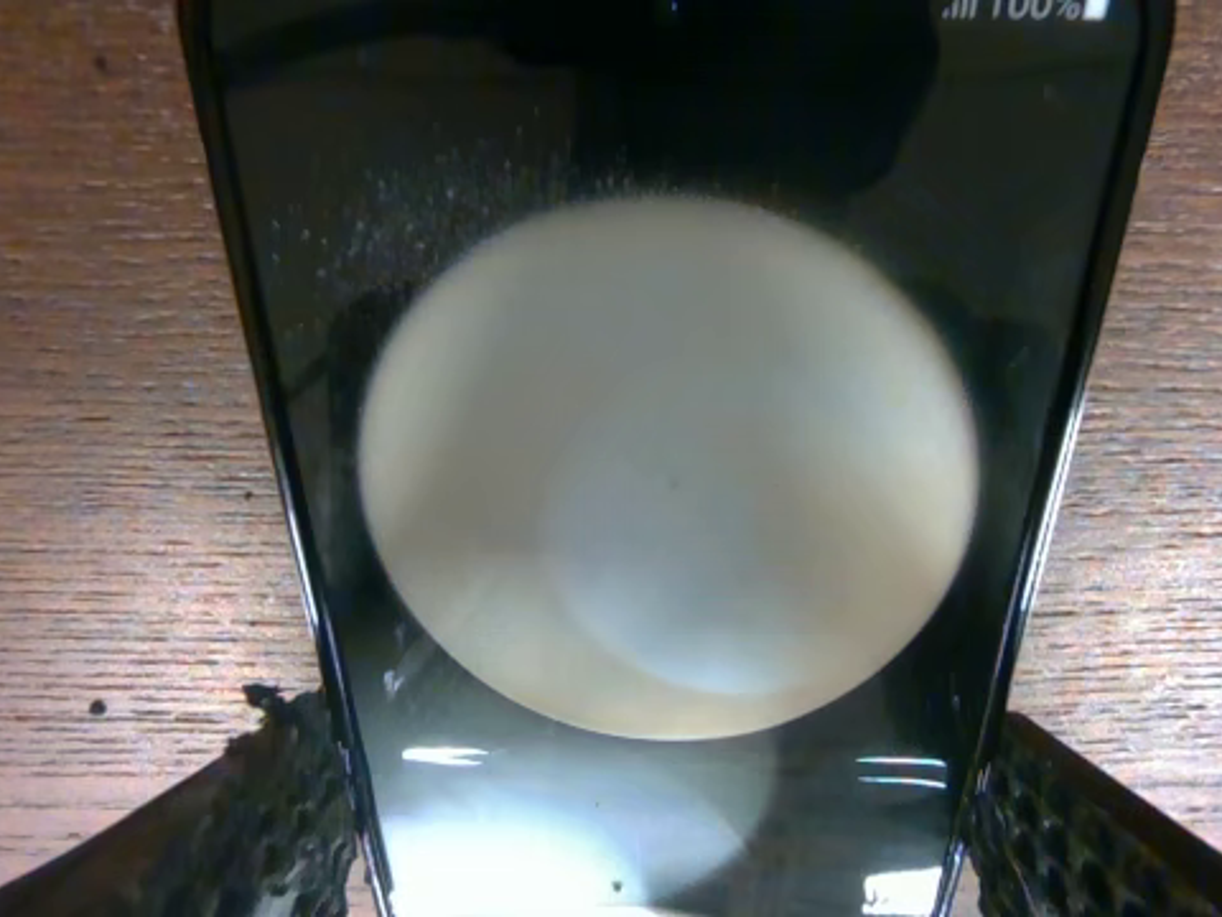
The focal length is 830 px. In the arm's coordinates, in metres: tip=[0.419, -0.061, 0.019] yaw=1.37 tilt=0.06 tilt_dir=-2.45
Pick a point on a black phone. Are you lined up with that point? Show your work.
Black phone: pixel (543, 798)
Going straight down, the gripper lands at: (670, 752)
Error right in the picture ≈ -0.013 m
Error up in the picture ≈ 0.000 m
Picture right, in the arm's axes = (cos(yaw), sin(yaw)) = (cos(1.37), sin(1.37)) = (0.199, 0.980)
Picture up, in the arm's axes = (-sin(yaw), cos(yaw)) = (-0.980, 0.199)
Move = error right × picture right + error up × picture up = -0.013 × (0.199, 0.980) + 0.000 × (-0.980, 0.199) = (-0.003, -0.013) m
New position = tip + move = (0.419, -0.061) + (-0.003, -0.013) = (0.416, -0.074) m
Distance to move = √((-0.003)² + (-0.013)²) = 0.013 m
Lined up (within 0.02 m)? 0.013 < 0.02, so yes
